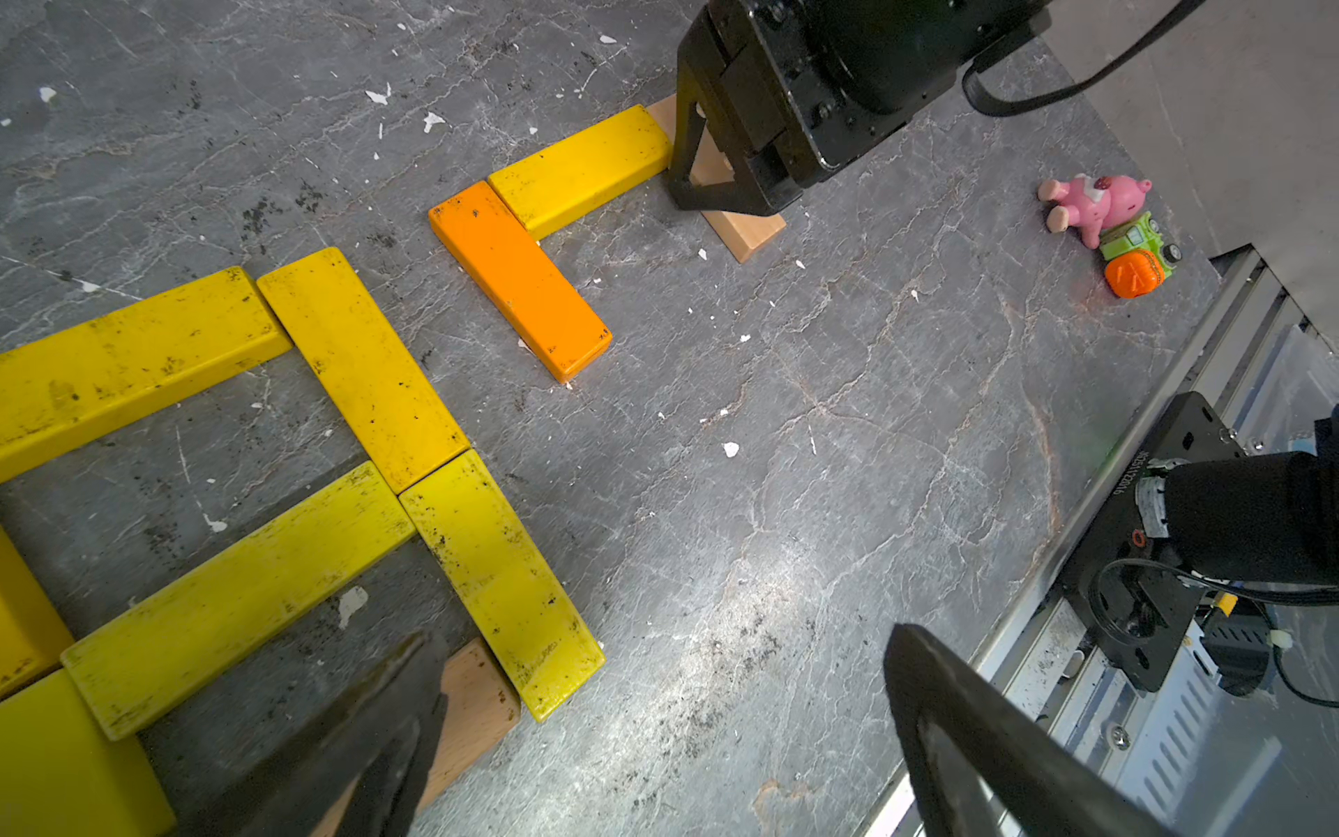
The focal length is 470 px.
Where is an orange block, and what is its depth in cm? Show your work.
Location: (565, 333)
Opposite edges: (452, 197), (589, 363)
Apparent size = sqrt((589 - 452)^2 + (363 - 197)^2) = 215 px
True size: about 8.9 cm
Distance from the camera = focal length * true size / apparent size = 470 * 8.9 / 215 = 19.5 cm
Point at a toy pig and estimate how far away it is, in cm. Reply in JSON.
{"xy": [1104, 201], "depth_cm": 32.4}
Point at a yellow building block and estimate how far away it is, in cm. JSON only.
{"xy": [127, 350], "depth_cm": 15.3}
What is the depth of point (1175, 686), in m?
0.262
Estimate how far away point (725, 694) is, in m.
0.194
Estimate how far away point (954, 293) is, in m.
0.295
